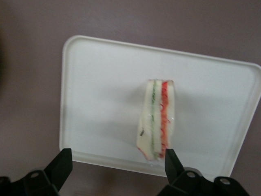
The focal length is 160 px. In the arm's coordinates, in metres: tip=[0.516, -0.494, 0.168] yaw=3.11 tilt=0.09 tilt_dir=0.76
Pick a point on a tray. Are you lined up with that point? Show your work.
Tray: at (102, 81)
Spot straight below the gripper: (130, 107)
Error right in the image ≈ -0.056 m
Error up in the image ≈ 0.052 m
Image right, in the arm's axes = (cos(yaw), sin(yaw)) = (cos(3.11), sin(3.11)) = (-1.000, 0.032)
Image up, in the arm's axes = (-sin(yaw), cos(yaw)) = (-0.032, -1.000)
Move = error right × image right + error up × image up = -0.056 × (-1.000, 0.032) + 0.052 × (-0.032, -1.000) = (0.054, -0.054) m
Goal = tip + move = (0.516, -0.494) + (0.054, -0.054) = (0.570, -0.548) m
Distance to move = √(0.054² + (-0.054)²) = 0.076 m
Lined up (within 0.02 m)? 0.076 ≥ 0.02, so no
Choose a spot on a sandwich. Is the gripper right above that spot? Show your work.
Sandwich: at (157, 118)
Spot straight below the gripper: (130, 107)
Error right in the image ≈ 0.049 m
Error up in the image ≈ 0.000 m
Image right, in the arm's axes = (cos(yaw), sin(yaw)) = (cos(3.11), sin(3.11)) = (-1.000, 0.032)
Image up, in the arm's axes = (-sin(yaw), cos(yaw)) = (-0.032, -1.000)
Move = error right × image right + error up × image up = 0.049 × (-1.000, 0.032) + 0.000 × (-0.032, -1.000) = (-0.049, 0.002) m
Goal = tip + move = (0.516, -0.494) + (-0.049, 0.002) = (0.467, -0.492) m
Distance to move = √((-0.049)² + 0.002²) = 0.049 m
Lined up (within 0.02 m)? 0.049 ≥ 0.02, so no
